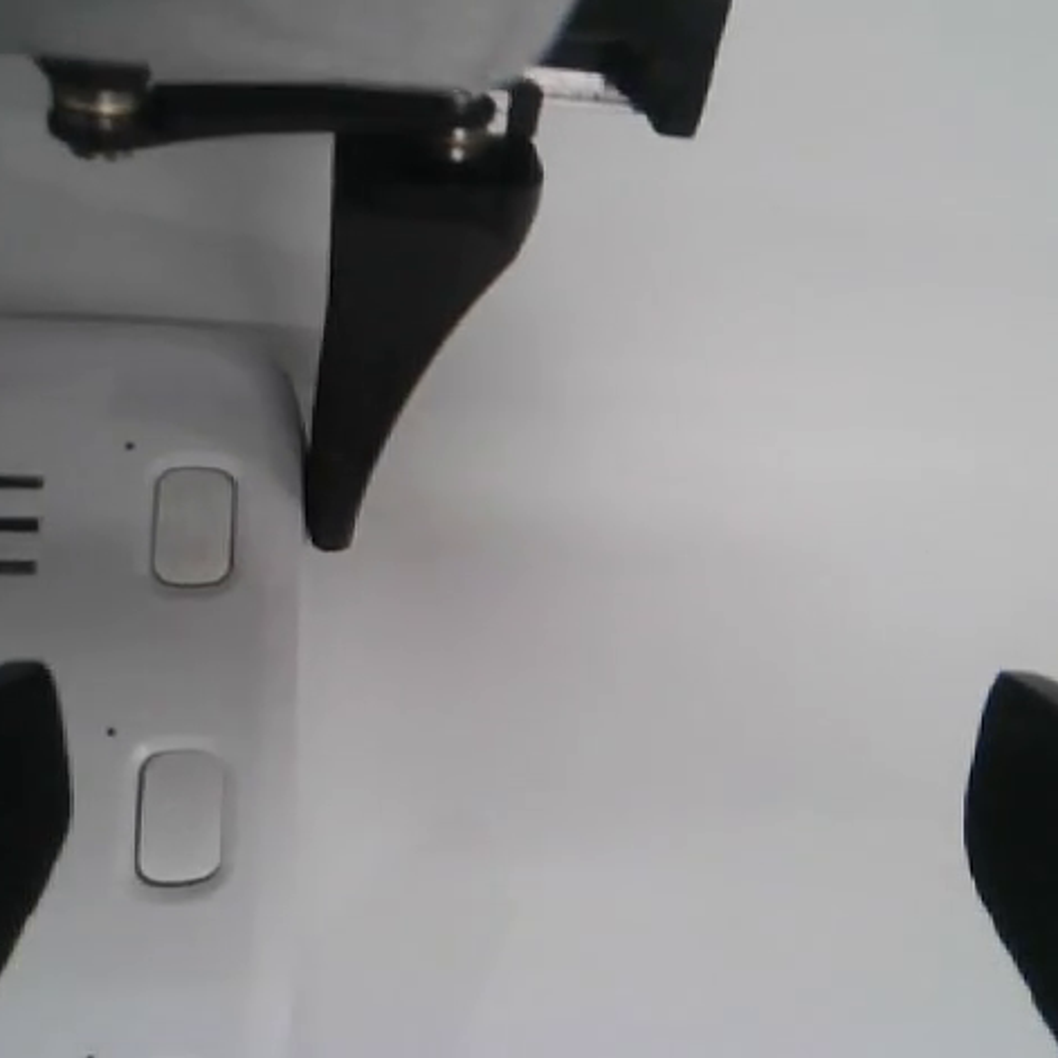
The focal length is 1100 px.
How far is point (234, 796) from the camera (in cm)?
15.9
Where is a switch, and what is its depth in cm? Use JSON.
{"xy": [180, 785], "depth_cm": 15.7}
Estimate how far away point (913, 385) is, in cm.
22.2
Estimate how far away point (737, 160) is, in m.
0.228
